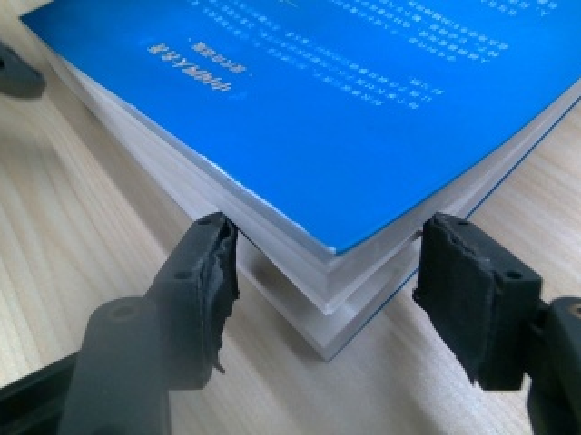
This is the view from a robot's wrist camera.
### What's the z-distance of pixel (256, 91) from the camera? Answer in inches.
Around 3.9 inches.

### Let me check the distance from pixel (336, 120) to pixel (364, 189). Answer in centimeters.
2.2 centimeters

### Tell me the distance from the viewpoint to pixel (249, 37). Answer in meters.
Depth: 0.125 meters.

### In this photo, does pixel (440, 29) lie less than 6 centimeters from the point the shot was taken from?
no

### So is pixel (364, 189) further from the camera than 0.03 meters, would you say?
yes

